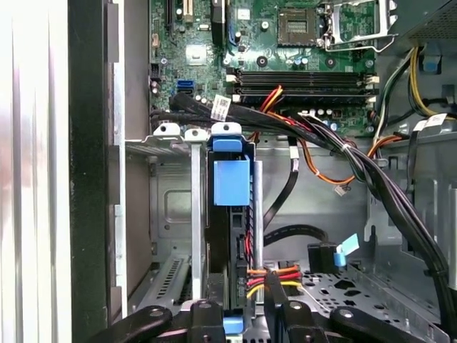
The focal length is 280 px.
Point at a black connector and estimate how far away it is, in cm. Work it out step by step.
Location: (321, 253)
Edge pixels: (309, 259), (332, 257)
Span in the image = sqrt((332 - 309)^2 + (259 - 257)^2) = 23 px
Physical span ≈ 1.1 cm
Distance from the camera = focal length * physical span / span in the image = 280 * 1.1 / 23 = 13.4 cm
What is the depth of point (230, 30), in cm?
28.8
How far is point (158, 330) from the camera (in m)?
0.097
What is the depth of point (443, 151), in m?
0.215
